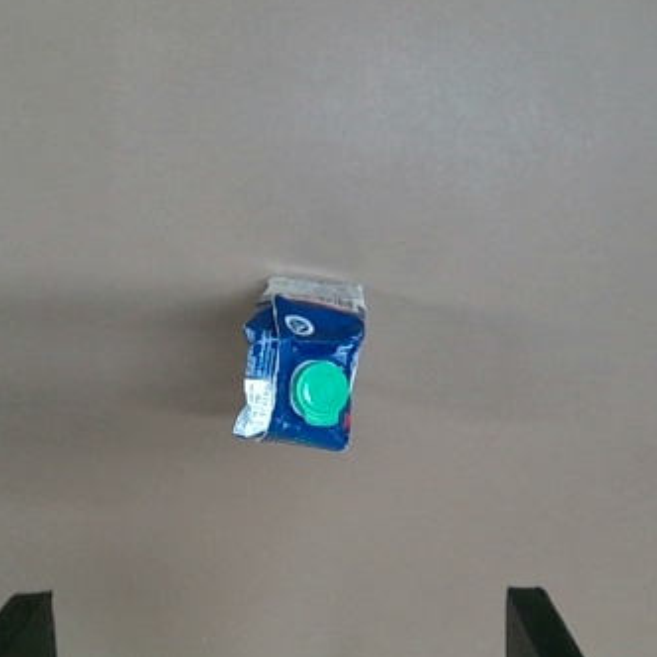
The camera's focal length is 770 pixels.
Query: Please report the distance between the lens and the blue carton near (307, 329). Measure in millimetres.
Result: The distance between the lens and the blue carton near (307, 329) is 435 mm.
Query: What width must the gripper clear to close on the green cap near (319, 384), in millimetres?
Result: From the image, the width of the green cap near (319, 384) is estimated at 32 mm.
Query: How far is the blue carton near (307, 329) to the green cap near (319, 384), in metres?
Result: The blue carton near (307, 329) and the green cap near (319, 384) sit about 0.034 m from each other.
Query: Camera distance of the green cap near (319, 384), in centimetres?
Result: From where the picture was taken, the green cap near (319, 384) is about 42.0 cm away.
